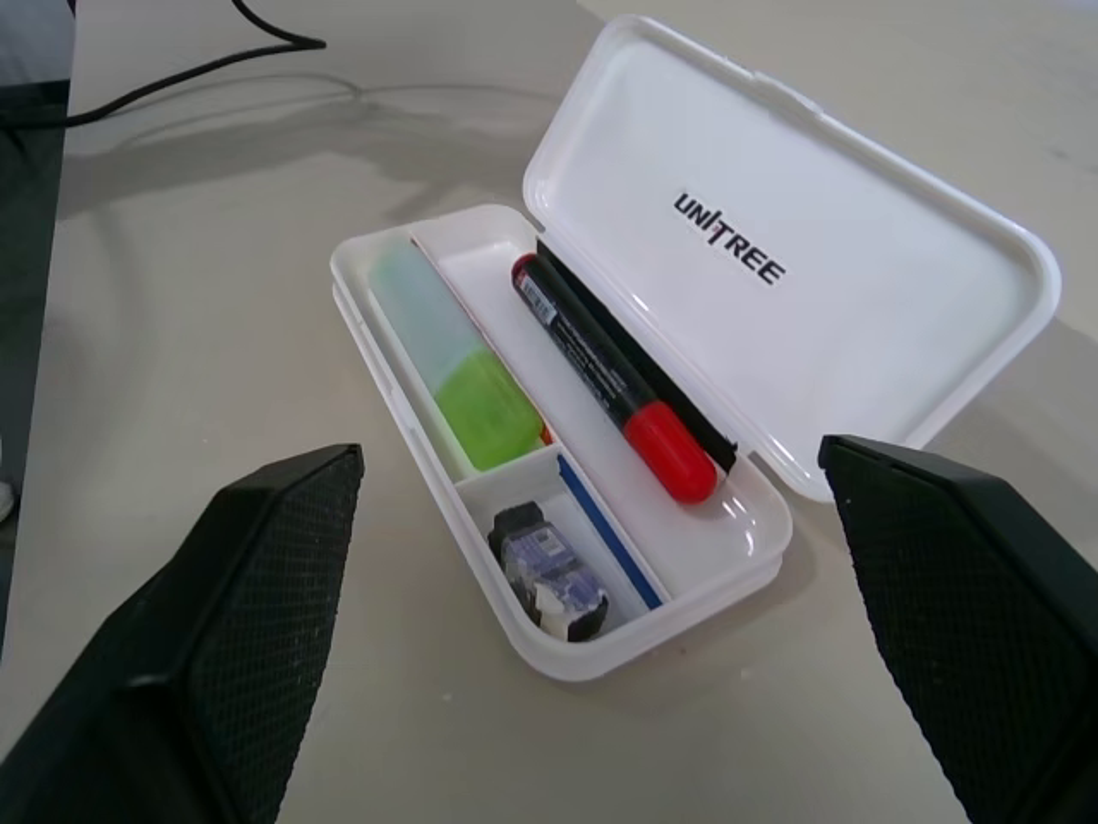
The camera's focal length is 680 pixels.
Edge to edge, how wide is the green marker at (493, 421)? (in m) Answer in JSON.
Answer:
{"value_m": 0.027}
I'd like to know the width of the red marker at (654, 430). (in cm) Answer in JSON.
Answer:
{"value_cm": 1.7}
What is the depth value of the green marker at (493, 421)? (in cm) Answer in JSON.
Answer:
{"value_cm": 23.9}
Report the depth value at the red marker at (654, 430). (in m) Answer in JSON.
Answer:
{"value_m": 0.228}
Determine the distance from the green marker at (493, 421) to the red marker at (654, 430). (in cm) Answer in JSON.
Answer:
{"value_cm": 5.6}
